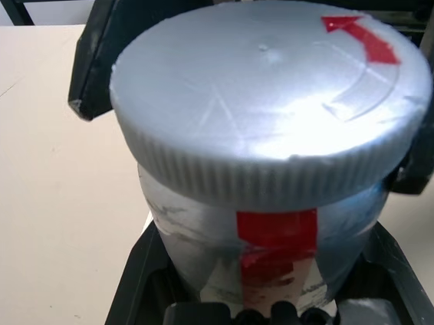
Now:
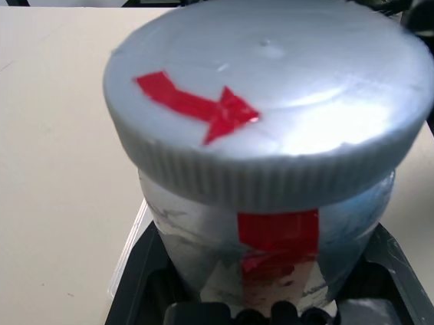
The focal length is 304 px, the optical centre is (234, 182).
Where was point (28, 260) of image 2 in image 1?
[37, 277]
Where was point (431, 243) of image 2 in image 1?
[428, 252]
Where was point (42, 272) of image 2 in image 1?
[51, 289]
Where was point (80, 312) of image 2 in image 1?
out of view
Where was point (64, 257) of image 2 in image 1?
[71, 274]
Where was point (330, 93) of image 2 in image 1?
moved
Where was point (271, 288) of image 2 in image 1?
on the gripper
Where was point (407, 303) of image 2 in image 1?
on the gripper
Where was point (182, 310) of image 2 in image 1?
on the gripper
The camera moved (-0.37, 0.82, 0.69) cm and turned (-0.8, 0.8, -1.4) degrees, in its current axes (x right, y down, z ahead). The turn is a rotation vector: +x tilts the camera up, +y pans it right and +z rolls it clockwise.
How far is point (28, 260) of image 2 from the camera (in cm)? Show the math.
Match in image 1: (37, 277)
Lens distortion: small
With the camera's turn undone = (37, 277) rotated by (0.8, -0.8, 1.4) degrees = (30, 268)
Disparity in y = 268 - 260 = 8 px, too small to triangulate
Depth ~ 21.6 cm
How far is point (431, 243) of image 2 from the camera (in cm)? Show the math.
Match in image 1: (428, 252)
Lens distortion: small
With the camera's turn undone = (428, 252) rotated by (0.8, -0.8, 1.4) degrees = (420, 252)
Disparity in x = 420 - 431 = -11 px
Pixels from centre = 420 - 234 = 186 px
Depth = (focal length * move right - pixels from centre * move ahead) / disparity = (304 * (-0.37) - 186 * 0.69) / (-11) = (-112.48 - 128.34) / (-11) = -240.82 / (-11) = 21.9 cm
